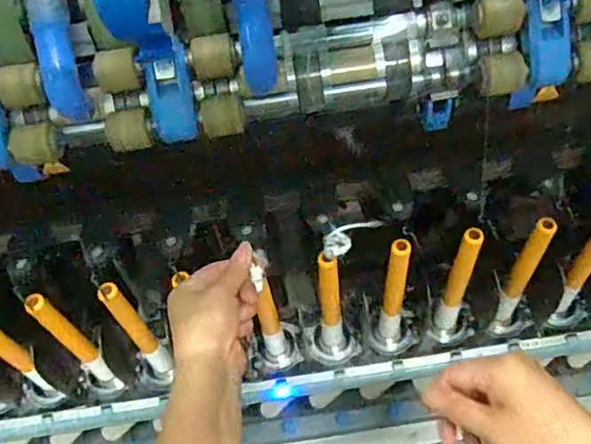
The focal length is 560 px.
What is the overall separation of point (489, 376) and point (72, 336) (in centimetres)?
41.3

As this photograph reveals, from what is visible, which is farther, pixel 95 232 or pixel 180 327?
pixel 95 232

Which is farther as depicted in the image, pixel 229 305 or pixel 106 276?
pixel 106 276

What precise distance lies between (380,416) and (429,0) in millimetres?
527

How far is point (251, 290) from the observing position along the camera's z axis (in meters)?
0.479

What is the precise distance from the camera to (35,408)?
678 mm

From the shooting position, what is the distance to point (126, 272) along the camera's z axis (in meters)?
0.523

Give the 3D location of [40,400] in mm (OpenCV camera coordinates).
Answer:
(-309, 216, 681)

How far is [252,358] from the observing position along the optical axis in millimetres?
686

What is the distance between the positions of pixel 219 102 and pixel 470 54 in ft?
0.638

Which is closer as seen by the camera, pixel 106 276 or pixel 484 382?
pixel 484 382

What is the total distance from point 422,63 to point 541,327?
0.391 metres

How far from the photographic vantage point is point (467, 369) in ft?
1.318

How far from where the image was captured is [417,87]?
1.441 feet

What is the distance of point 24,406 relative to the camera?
2.203 ft

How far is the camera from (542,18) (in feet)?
1.327

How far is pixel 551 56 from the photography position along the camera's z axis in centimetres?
41.3

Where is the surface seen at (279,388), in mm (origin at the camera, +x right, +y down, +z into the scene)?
(-18, 195, 659)

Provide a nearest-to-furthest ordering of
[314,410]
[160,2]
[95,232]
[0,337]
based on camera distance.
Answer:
1. [160,2]
2. [95,232]
3. [0,337]
4. [314,410]

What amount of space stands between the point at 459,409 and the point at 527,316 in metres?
0.326

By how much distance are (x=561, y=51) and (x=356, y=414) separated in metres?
0.516

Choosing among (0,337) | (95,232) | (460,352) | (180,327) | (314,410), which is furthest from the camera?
(314,410)

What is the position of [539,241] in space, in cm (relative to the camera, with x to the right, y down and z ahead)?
(23.2, 1.9, 53.6)
